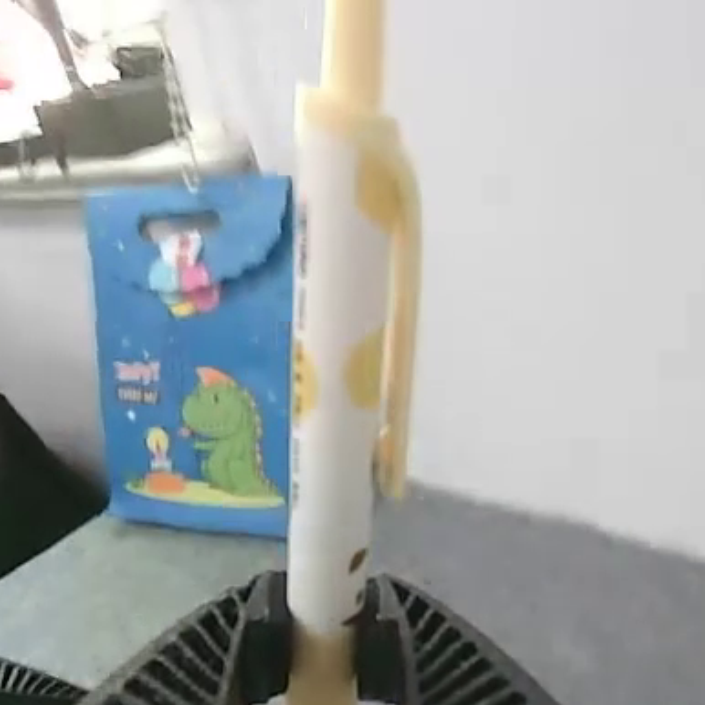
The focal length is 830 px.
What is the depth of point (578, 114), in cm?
49.0
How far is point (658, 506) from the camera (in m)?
0.568
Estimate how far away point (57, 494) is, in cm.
98.2
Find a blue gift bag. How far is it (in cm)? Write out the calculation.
Position in the image: (192, 366)
Edge pixels: (188, 188), (197, 528)
Size in pixels = √((197 - 188)² + (528 - 188)²) = 340 px
Actual size ≈ 27.9 cm
Depth = focal length · actual size / size in pixels = 830 · 27.9 / 340 = 68.1 cm
